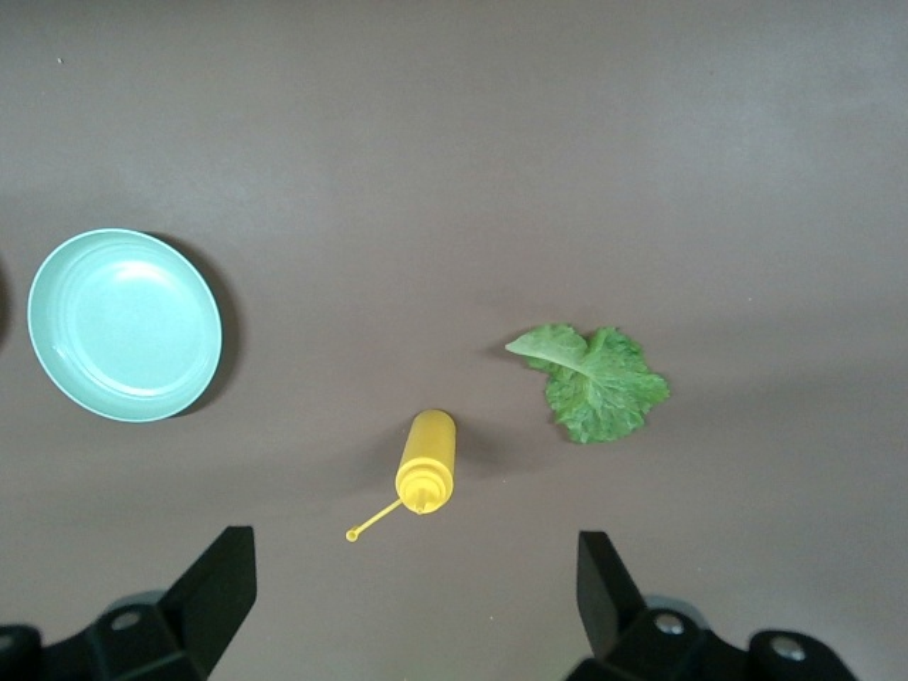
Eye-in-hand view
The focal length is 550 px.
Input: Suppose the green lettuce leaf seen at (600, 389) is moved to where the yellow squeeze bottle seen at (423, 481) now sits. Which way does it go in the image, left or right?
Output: left
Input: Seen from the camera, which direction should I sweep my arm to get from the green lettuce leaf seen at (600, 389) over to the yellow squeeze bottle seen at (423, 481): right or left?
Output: left
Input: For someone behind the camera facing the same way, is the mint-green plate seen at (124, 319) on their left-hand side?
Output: yes
